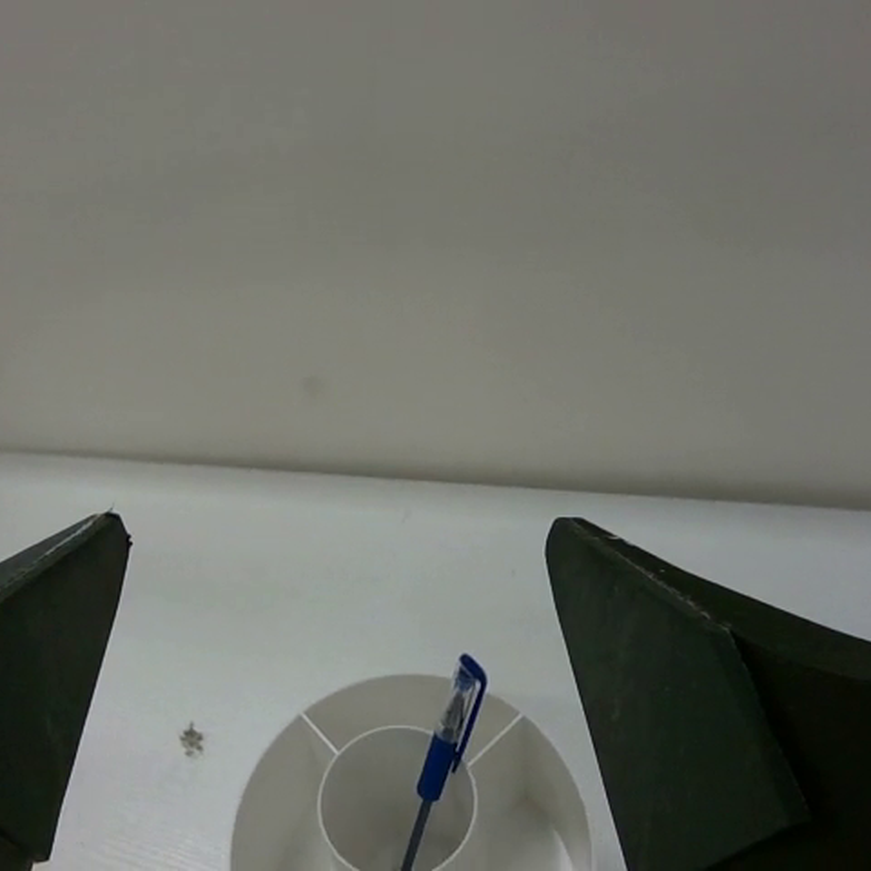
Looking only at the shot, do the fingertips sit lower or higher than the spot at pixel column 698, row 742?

In the shot, the fingertips appear higher than the spot at pixel column 698, row 742.

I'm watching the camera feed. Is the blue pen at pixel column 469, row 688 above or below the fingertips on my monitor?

In the 2D image, the blue pen at pixel column 469, row 688 is below the fingertips.

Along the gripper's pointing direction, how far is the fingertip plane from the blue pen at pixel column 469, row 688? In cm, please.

Still 2.3 centimeters.

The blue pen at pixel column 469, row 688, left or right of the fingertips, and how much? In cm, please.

Close to 5.2 centimeters to the right.

